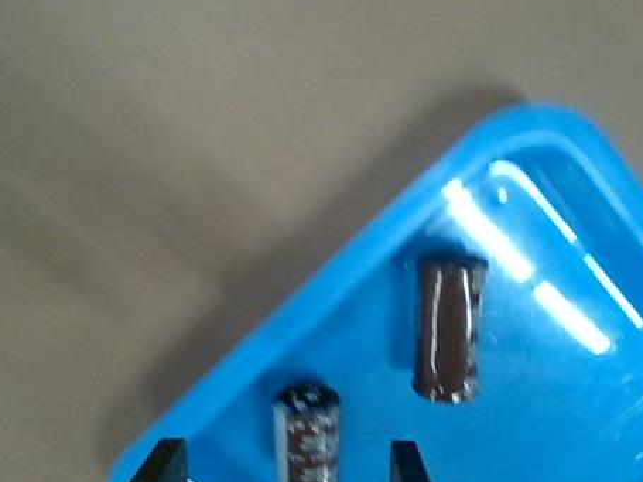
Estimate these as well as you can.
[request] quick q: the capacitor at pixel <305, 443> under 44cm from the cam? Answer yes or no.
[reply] yes
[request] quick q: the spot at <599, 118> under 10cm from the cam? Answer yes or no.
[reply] no
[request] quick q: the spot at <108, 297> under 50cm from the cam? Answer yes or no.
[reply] yes
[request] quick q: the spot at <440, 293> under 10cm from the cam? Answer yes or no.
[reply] no
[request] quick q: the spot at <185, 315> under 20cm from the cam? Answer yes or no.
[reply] no
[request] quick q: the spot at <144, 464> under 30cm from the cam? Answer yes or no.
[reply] yes
